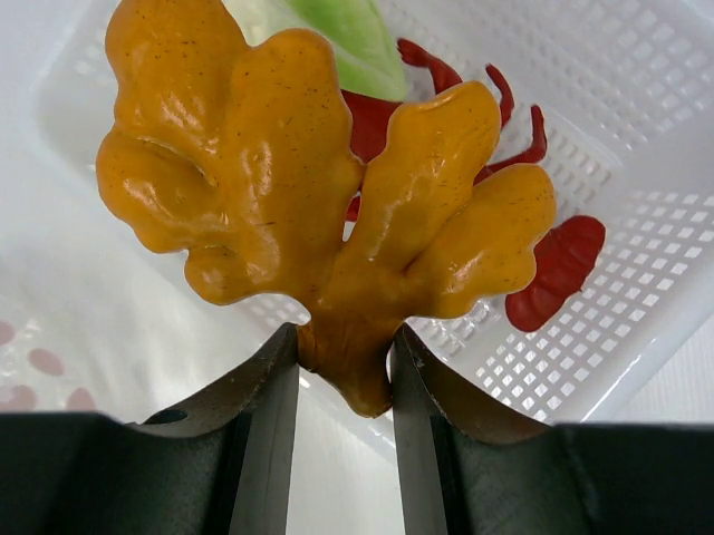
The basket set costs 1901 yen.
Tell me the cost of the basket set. The basket set costs 1901 yen.
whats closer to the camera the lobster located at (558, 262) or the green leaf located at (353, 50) The green leaf.
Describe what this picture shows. A black gripper holds a lumpy, glossy orange-yellow object above a white basket containing a red lobster-like toy and a pale green leaf-like item.
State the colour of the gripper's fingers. The gripper's fingers are black.
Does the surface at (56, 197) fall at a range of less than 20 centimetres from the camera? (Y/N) N.
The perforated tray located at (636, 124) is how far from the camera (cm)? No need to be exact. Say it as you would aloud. Twenty-seven centimetres.
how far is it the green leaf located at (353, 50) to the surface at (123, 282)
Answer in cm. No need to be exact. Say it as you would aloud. Twenty-six centimetres.
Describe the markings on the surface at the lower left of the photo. The surface has a cluster of rounded pink spots.
